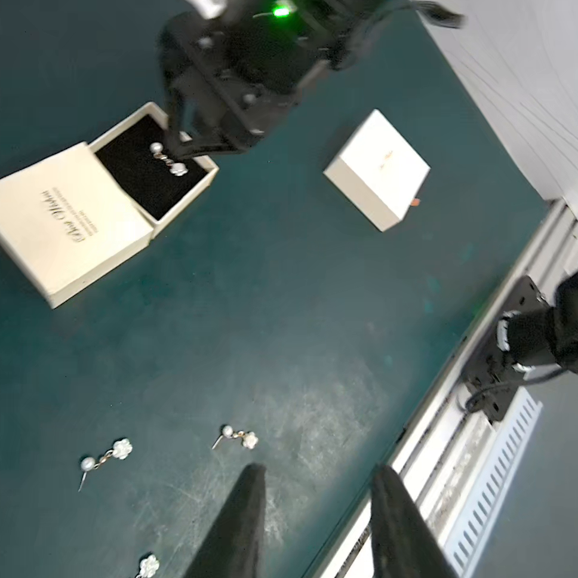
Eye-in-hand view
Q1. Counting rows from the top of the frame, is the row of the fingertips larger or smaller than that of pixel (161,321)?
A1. larger

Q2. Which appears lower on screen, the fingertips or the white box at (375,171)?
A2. the fingertips

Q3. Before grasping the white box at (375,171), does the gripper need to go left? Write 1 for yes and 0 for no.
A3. 0

